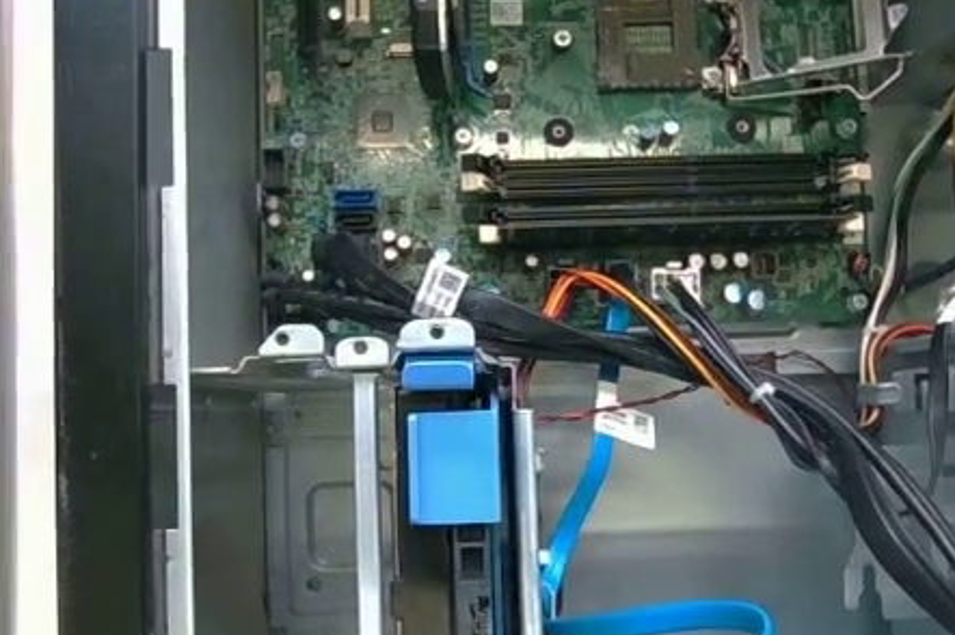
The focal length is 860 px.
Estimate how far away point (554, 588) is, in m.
0.277
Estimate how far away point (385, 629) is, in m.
0.202
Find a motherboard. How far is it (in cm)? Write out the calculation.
Location: (554, 55)
Edges: (264, 84), (858, 84)
Size in pixels = 858 - 264 = 594 px
Physical size ≈ 23.6 cm
Depth = focal length · physical size / size in pixels = 860 · 23.6 / 594 = 34.2 cm
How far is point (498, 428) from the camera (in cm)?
20.2
